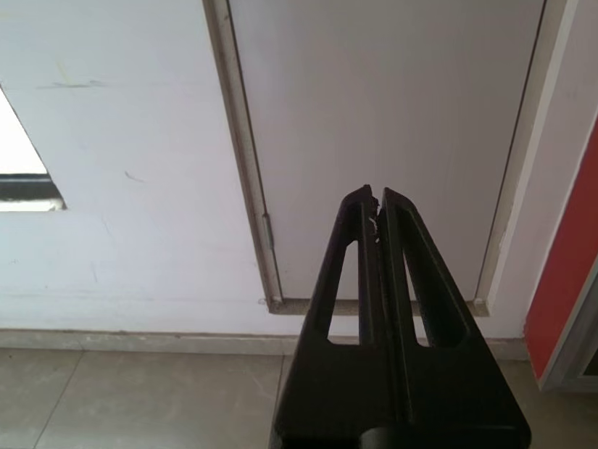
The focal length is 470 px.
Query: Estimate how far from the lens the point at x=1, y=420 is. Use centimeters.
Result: Somewhere near 124.1 centimeters.
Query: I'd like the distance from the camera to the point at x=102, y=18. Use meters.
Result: Depth: 0.757 meters.
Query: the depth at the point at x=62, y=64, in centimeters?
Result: Roughly 81.9 centimeters from the viewpoint.
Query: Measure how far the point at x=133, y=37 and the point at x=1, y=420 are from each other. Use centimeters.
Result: 104.4 centimeters
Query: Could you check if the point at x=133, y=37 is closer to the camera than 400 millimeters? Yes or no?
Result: no
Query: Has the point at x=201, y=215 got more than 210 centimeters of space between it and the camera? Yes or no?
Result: no
